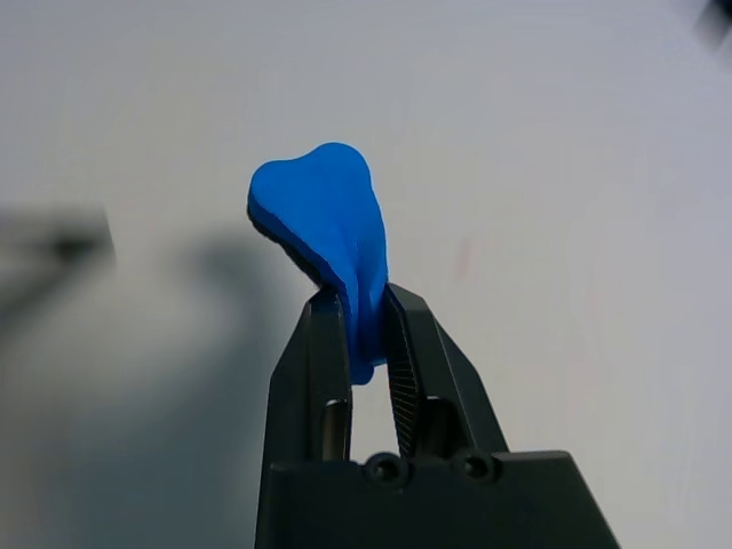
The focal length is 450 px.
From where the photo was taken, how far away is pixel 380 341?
0.125 metres

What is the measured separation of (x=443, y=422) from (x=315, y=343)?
0.102 feet

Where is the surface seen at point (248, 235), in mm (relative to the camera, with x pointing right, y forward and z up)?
(-53, 216, 19)

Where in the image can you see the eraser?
(326,245)

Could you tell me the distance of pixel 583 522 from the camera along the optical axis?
0.203 feet

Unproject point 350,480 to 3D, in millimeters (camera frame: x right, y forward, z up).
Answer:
(-1, 65, -30)

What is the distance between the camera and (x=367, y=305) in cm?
12.6

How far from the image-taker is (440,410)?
87mm

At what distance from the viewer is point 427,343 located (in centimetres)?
10.0

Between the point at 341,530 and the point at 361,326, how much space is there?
70 mm

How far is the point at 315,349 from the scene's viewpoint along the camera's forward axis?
95 millimetres

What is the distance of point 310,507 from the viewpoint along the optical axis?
0.061 meters

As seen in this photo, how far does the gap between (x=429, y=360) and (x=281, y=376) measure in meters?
0.031

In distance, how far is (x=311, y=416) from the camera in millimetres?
81
